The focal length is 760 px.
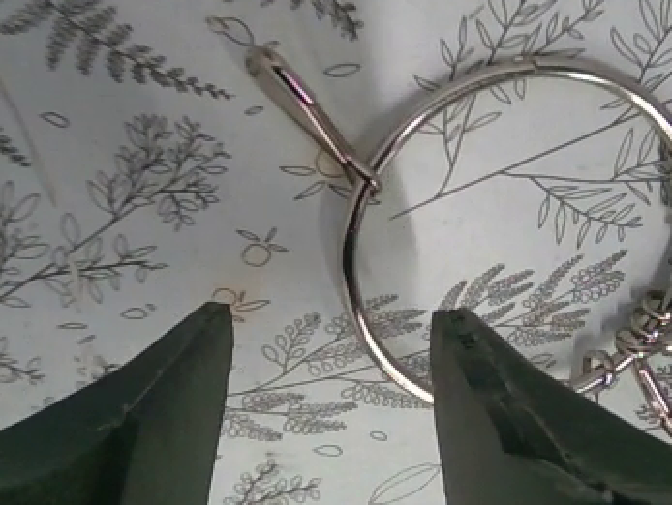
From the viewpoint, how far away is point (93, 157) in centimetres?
15.3

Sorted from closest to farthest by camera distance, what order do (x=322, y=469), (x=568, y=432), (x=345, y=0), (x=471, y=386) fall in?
(x=568, y=432)
(x=471, y=386)
(x=345, y=0)
(x=322, y=469)

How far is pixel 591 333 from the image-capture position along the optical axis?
18.4 centimetres

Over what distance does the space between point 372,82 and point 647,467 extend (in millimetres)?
99

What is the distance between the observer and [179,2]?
14.2 cm

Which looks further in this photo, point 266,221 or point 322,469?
point 322,469

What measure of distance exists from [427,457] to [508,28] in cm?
10.9

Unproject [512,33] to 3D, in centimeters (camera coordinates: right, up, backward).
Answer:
(3.6, 4.4, -15.0)

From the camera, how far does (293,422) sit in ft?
0.612

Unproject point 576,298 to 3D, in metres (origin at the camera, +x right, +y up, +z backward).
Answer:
(0.057, -0.011, -0.179)

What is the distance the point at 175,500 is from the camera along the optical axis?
0.101 meters

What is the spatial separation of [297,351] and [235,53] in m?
0.070

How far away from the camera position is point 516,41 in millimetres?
151

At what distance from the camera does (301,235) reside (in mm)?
165

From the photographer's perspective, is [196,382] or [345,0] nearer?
[196,382]

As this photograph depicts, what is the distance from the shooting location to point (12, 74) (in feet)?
0.474

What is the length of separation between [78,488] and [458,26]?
0.116 meters
